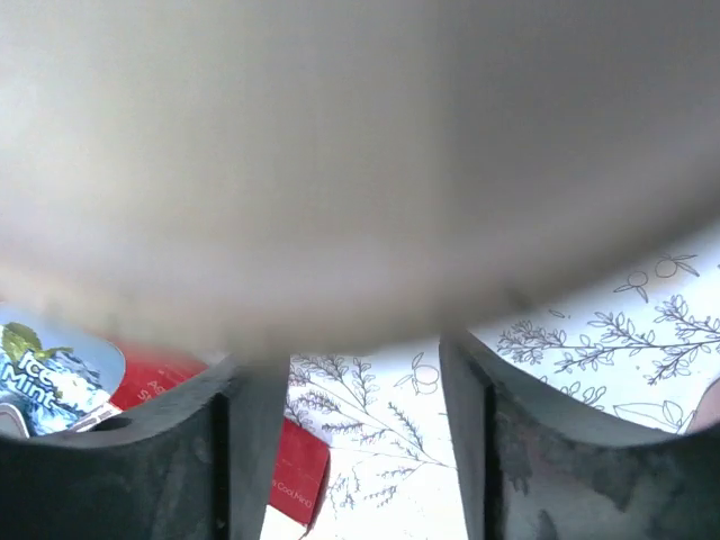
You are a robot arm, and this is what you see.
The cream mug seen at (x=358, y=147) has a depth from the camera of 0.16 m.
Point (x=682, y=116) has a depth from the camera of 0.14 m.
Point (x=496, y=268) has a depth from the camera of 0.17 m.
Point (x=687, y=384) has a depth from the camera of 0.17 m.
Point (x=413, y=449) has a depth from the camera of 0.20 m.
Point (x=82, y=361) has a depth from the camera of 0.17 m.
